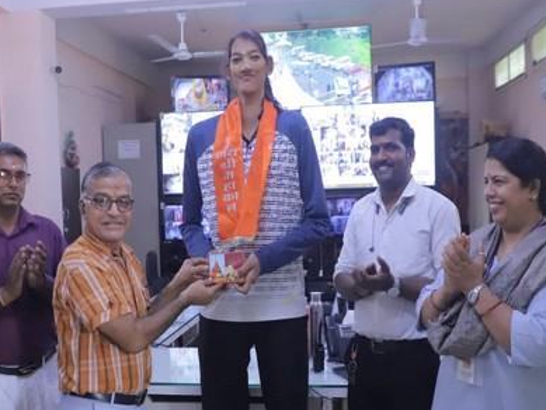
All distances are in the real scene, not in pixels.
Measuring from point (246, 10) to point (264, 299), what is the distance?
477 cm

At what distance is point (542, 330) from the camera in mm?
1260

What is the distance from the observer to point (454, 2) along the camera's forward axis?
5865 mm

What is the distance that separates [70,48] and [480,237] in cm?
535

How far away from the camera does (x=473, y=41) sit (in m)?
7.52

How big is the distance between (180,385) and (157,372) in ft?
0.55

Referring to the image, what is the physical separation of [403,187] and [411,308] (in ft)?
1.36

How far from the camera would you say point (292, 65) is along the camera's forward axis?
5927mm

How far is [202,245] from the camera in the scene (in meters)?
1.76

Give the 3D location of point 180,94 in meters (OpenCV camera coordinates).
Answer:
(-1.09, -1.30, 6.88)

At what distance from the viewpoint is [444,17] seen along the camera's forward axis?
6382 mm

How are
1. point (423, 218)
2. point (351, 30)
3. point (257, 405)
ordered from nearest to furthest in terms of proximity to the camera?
point (423, 218) → point (257, 405) → point (351, 30)

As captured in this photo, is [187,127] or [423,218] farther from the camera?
[187,127]

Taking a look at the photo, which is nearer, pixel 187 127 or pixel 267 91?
pixel 267 91

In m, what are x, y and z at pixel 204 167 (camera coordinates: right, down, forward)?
(-0.21, -0.11, 1.76)

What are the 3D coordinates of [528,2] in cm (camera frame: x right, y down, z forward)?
(265, -210, 607)

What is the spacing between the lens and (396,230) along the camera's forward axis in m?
1.94

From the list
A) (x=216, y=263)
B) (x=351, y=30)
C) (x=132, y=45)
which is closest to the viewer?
(x=216, y=263)

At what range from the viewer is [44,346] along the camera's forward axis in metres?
1.99

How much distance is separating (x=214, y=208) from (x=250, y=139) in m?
0.23

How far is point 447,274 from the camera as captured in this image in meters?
1.44

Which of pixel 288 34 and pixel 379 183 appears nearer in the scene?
pixel 379 183

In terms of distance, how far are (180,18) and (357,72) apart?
1982 mm
